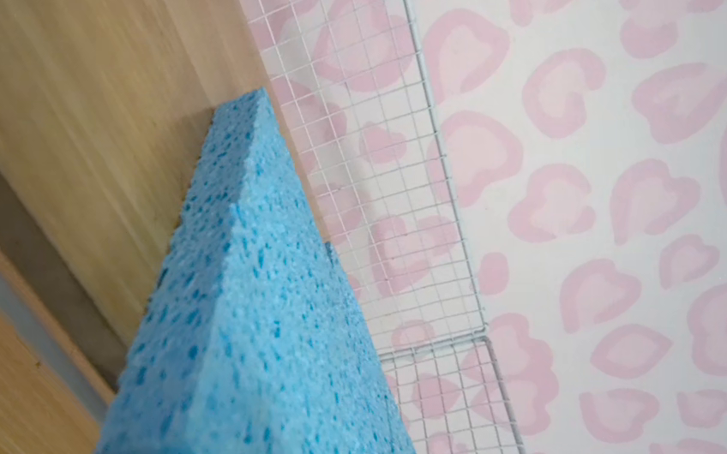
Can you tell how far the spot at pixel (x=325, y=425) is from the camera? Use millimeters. 140 millimeters.
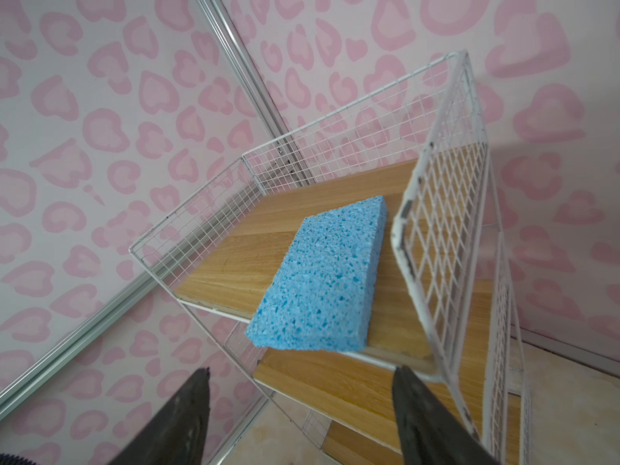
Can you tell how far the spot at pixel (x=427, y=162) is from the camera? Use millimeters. 109 millimeters.
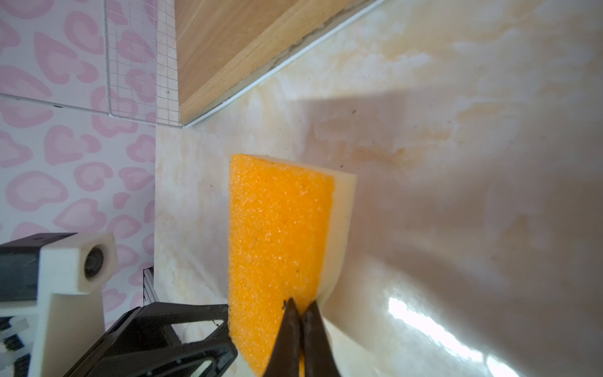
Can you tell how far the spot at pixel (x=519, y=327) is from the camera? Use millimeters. 80 millimeters.
